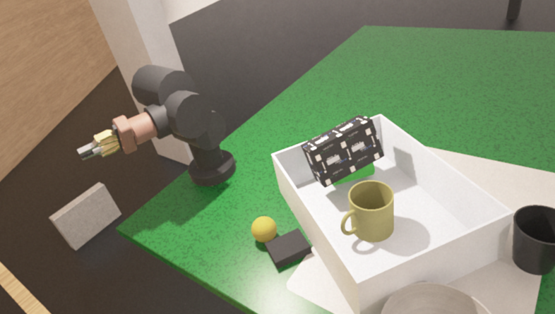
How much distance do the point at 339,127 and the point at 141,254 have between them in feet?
4.641

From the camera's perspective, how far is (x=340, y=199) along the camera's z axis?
0.902 meters

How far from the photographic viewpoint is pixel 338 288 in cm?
71.7

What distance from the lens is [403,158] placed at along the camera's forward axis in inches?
36.00

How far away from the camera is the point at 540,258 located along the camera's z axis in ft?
2.079

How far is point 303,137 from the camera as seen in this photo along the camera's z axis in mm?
1147

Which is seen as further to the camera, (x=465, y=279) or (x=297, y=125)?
(x=297, y=125)

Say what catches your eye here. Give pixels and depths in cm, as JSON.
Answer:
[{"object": "ball", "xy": [264, 229], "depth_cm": 80.6}, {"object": "box", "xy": [288, 248], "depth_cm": 78.8}, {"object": "mug", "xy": [370, 219], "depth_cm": 74.5}]

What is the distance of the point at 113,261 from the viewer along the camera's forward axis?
1867mm

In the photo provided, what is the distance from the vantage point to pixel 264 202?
3.108ft

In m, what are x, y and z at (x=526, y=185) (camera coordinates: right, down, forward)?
(0.552, 0.064, 0.837)

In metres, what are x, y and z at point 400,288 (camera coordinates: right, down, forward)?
(0.207, 0.221, 0.636)

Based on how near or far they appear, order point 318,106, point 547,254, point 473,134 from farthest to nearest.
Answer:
point 318,106 → point 473,134 → point 547,254

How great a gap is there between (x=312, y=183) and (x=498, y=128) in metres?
0.528

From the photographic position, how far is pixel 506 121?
103.2 centimetres

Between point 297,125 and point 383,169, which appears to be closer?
point 383,169

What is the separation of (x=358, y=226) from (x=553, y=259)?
0.329 m

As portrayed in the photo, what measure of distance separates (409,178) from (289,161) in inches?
11.68
